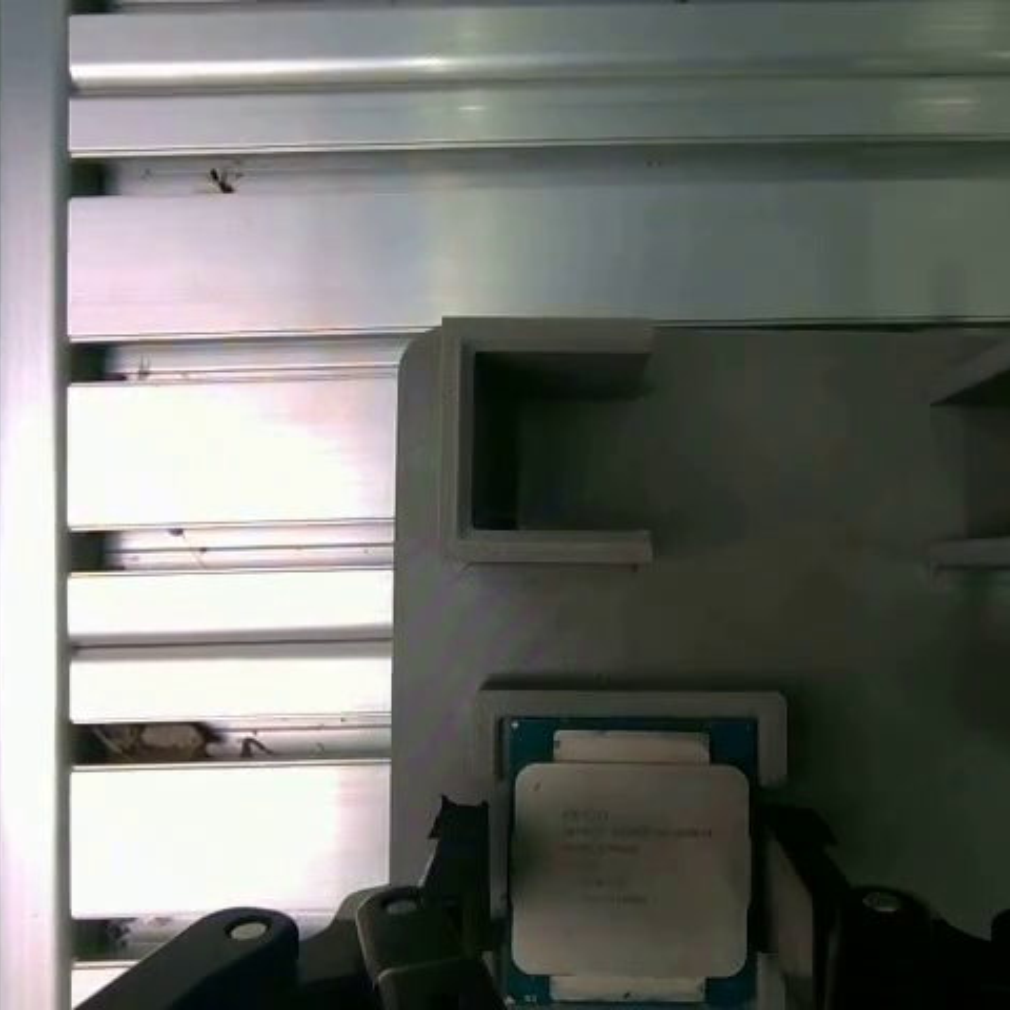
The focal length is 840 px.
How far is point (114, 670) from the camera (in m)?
0.172
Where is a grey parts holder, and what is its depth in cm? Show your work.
Location: (514, 373)
Edge pixels: (547, 320), (547, 562)
Span in the image = 562 − 320 = 242 px
Physical span ≈ 3.8 cm
Distance = focal length × physical span ÷ span in the image = 840 × 3.8 ÷ 242 = 13.2 cm
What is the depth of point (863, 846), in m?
0.166
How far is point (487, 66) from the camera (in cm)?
17.8
